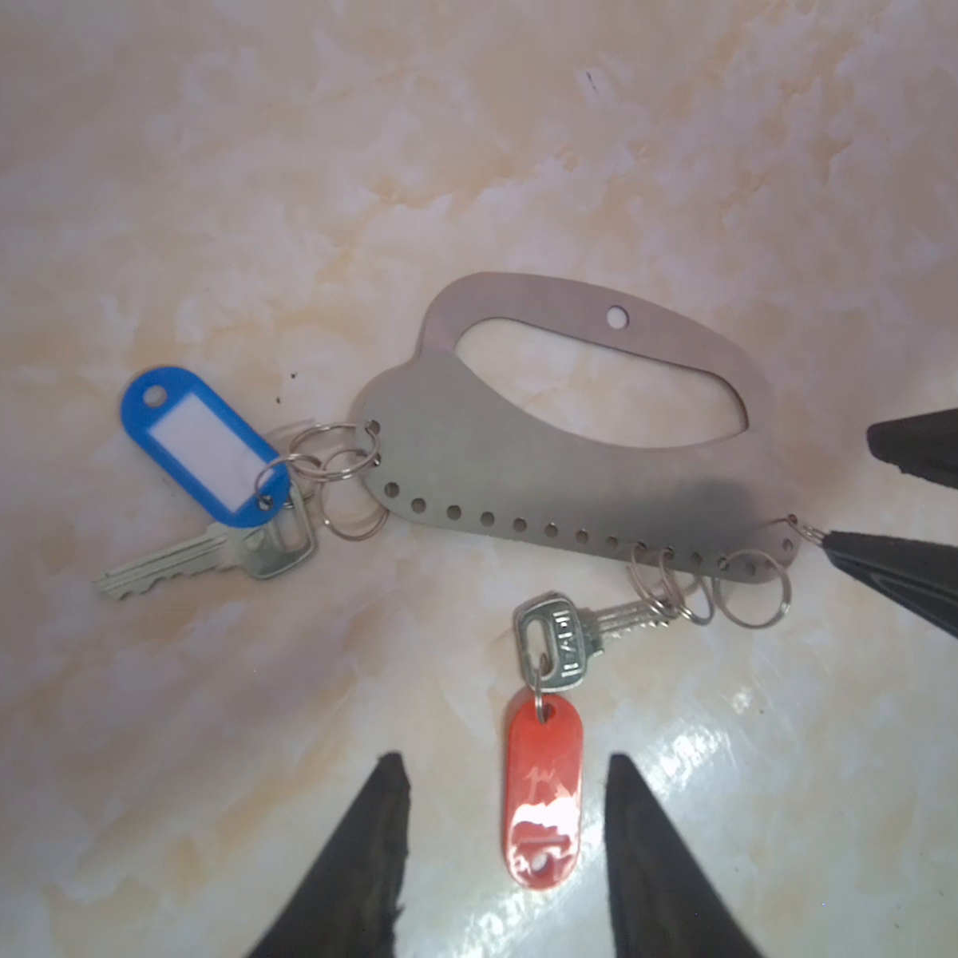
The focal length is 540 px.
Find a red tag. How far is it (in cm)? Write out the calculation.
Pixel: (544, 797)
Opposite edges: (504, 791), (581, 793)
Span in pixels = √((581 - 504)² + (793 - 791)²) = 77 px
Actual span ≈ 2.3 cm
Depth = focal length × actual span / span in pixels = 540 × 2.3 / 77 = 16.1 cm
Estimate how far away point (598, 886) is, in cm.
15.6
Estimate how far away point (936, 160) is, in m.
0.229
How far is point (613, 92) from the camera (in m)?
0.193
